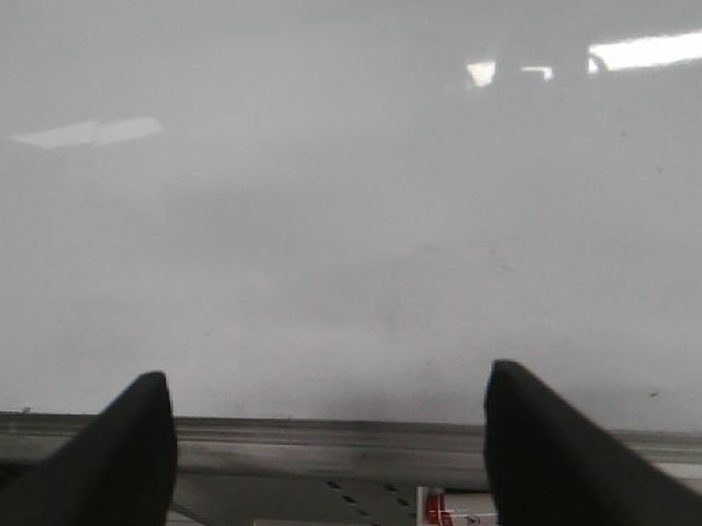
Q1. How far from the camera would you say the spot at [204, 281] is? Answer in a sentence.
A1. It's about 215 mm away.

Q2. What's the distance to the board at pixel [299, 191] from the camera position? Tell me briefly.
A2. Approximately 197 mm.

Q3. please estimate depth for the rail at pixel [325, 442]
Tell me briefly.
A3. About 221 mm.

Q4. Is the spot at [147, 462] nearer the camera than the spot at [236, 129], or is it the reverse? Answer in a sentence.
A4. I'd say the spot at [147, 462].

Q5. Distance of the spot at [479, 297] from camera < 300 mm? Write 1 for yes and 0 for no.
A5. 1

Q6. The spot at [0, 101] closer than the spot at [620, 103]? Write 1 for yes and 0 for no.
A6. 0

